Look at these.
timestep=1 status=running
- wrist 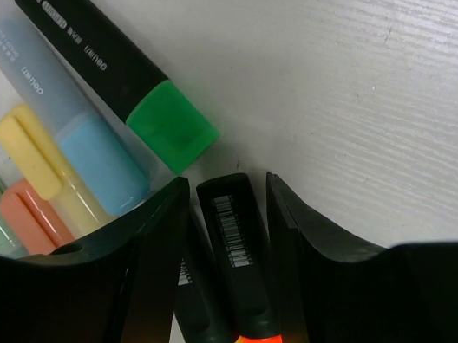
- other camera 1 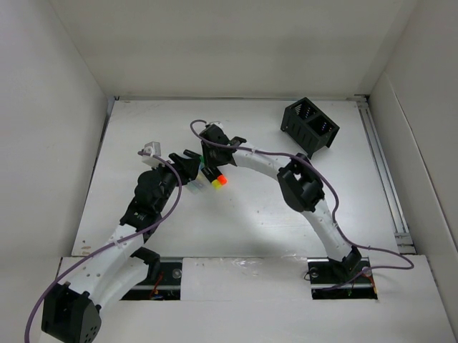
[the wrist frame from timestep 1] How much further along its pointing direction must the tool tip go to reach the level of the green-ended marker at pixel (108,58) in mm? 33
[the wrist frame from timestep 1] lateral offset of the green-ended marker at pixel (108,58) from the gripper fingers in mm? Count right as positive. -48
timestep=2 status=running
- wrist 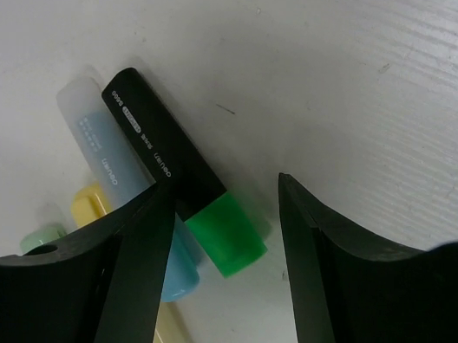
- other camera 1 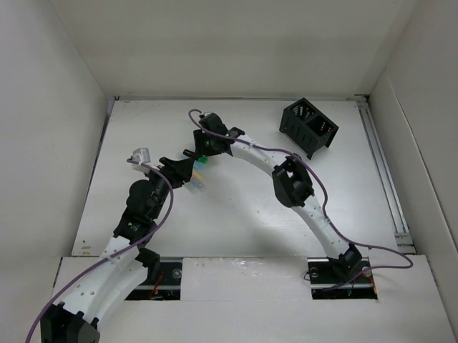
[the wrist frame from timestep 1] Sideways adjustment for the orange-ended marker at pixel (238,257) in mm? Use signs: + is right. 5
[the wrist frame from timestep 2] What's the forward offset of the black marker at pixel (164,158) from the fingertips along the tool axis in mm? 11
